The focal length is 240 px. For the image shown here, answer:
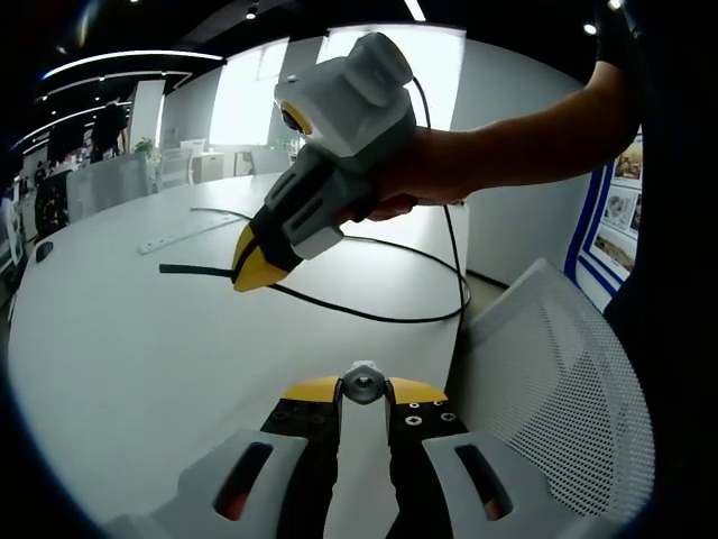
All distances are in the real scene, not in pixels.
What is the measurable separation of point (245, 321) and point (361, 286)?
0.201 meters

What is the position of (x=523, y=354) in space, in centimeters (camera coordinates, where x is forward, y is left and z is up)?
(22.7, -19.3, -9.9)

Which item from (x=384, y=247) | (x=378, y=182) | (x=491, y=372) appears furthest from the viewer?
(x=384, y=247)

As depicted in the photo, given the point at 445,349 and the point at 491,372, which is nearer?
the point at 491,372

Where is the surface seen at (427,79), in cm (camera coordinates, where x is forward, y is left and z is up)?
(187.2, -70.2, 209.0)

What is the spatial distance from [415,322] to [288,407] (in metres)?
0.285

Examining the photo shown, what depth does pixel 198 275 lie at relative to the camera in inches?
12.92

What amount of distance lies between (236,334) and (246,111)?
14.358ft

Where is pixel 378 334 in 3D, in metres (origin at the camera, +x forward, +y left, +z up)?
(0.309, -0.021, -0.082)

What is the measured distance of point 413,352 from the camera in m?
0.289

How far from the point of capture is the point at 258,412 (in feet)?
0.580

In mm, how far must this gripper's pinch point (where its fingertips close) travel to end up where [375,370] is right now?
8

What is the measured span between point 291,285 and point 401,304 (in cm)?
17.9

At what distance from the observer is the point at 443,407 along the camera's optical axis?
0.078 metres

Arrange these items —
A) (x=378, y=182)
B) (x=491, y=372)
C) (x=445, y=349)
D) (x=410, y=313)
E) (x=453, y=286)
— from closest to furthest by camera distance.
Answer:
(x=378, y=182) → (x=491, y=372) → (x=445, y=349) → (x=410, y=313) → (x=453, y=286)

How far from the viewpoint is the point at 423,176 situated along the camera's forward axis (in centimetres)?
14.8

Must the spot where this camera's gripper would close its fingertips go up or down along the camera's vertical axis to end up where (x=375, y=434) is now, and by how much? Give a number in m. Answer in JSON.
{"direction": "down", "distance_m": 0.092}

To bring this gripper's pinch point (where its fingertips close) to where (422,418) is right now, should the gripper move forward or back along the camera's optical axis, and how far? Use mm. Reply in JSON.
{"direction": "back", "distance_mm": 44}

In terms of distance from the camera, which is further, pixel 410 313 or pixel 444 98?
pixel 444 98

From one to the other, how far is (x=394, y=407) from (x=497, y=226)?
2.418m

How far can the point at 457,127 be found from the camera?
6.321 feet

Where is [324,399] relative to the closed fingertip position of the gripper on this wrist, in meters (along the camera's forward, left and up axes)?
(-0.028, 0.019, 0.006)

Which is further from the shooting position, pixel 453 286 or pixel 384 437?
pixel 453 286

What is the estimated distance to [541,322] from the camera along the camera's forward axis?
226mm

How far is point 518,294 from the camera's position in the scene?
0.936 feet

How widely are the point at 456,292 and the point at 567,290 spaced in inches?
9.87

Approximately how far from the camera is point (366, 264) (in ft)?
1.568
